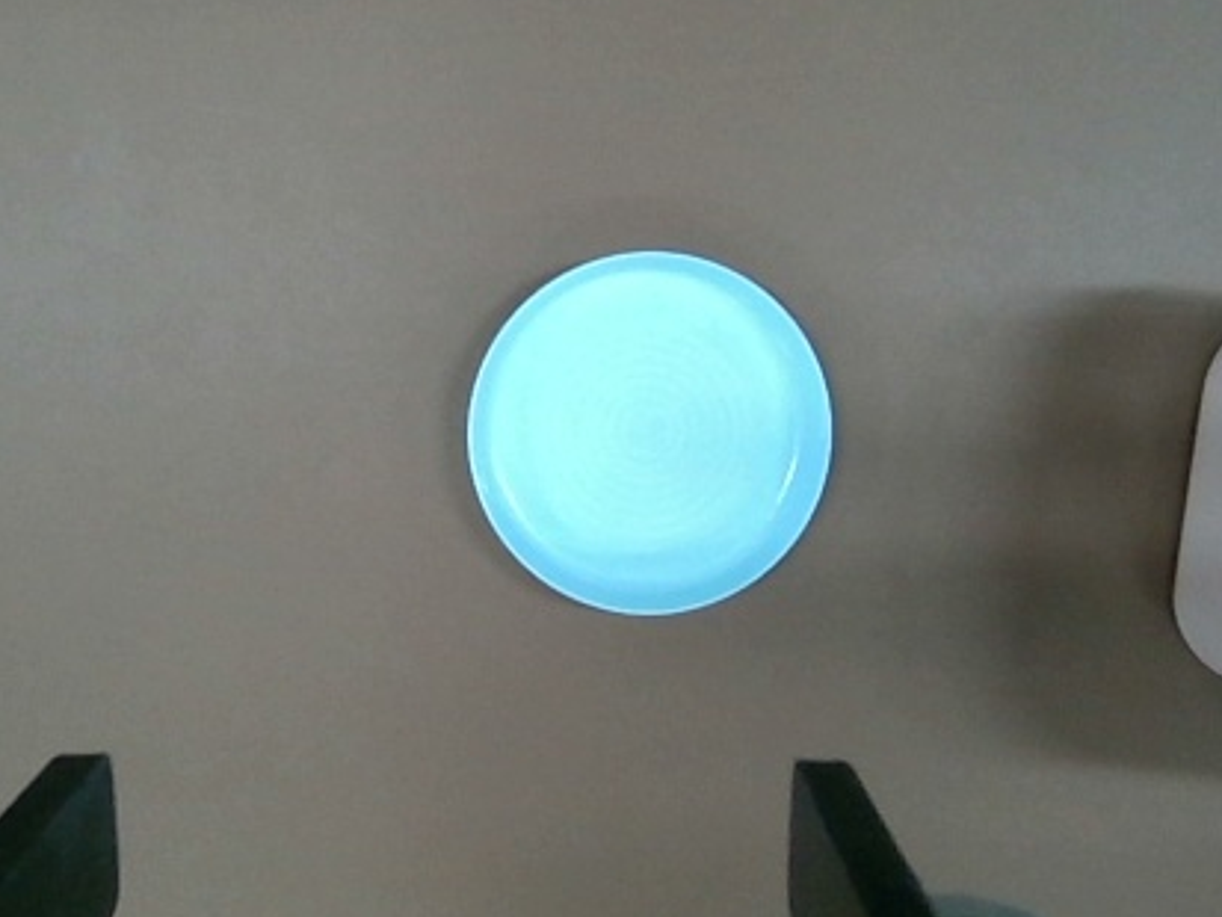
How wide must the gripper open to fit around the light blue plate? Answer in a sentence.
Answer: The true width of the light blue plate is 19 cm.
